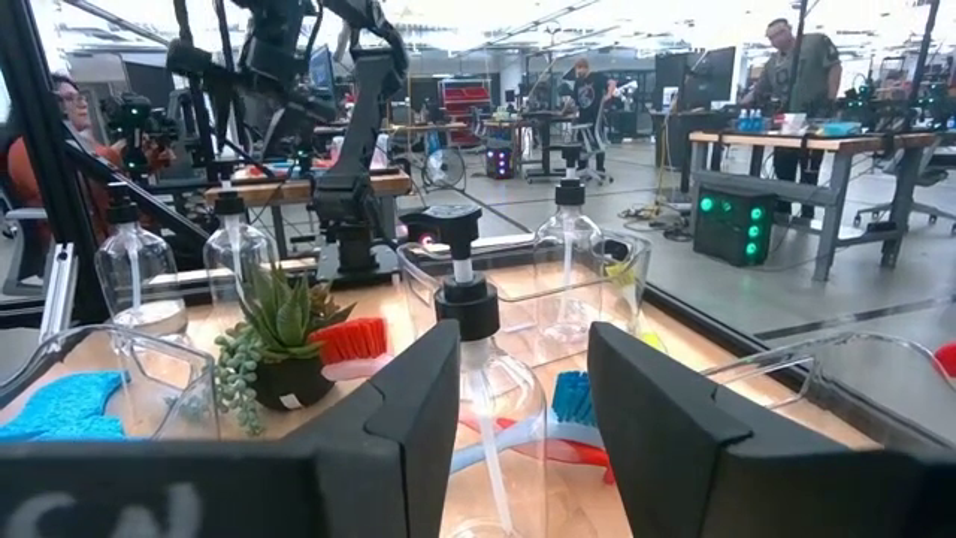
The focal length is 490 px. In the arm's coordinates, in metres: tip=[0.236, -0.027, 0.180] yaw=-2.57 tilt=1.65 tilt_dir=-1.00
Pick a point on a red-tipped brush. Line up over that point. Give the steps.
Red-tipped brush: pixel (353, 351)
Going straight down, the gripper lands: below the image
Offset right in the image ~ -0.115 m
Offset up in the image ~ 0.261 m
Image right, in the arm's axes = (cos(yaw), sin(yaw)) = (cos(-2.57), sin(-2.57)) = (-0.841, -0.541)
Image up, in the arm's axes = (-sin(yaw), cos(yaw)) = (0.541, -0.841)
Move = offset right * image right + offset up * image up = -0.115 * (-0.841, -0.541) + 0.261 * (0.541, -0.841) = (0.238, -0.157) m
Goal = tip + move = (0.236, -0.027) + (0.238, -0.157) = (0.474, -0.184) m
Distance to move = sqrt(0.238**2 + (-0.157)**2) = 0.285 m
Lined up already (within 0.02 m)? 0.285 >= 0.02, so no
